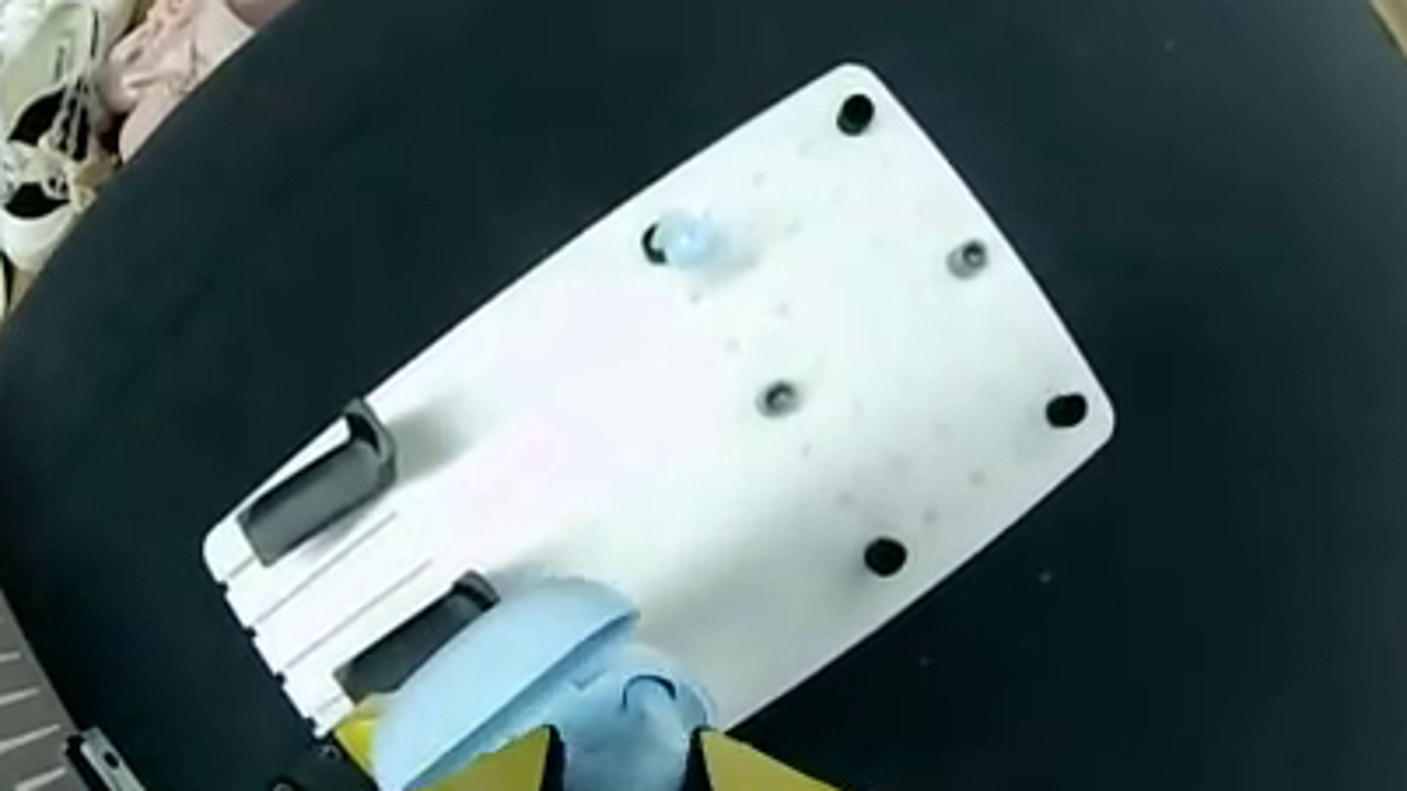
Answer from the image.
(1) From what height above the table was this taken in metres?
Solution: 0.240
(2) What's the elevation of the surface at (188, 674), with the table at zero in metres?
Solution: 0.000
